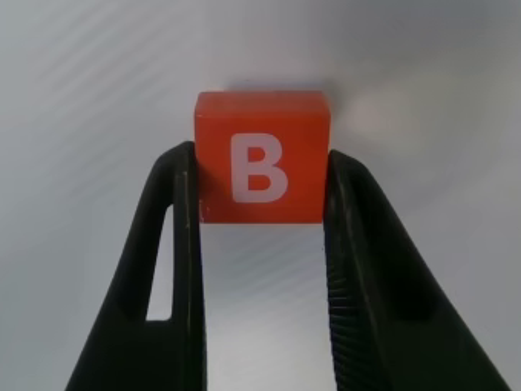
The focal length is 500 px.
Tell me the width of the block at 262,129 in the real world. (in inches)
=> 1.2
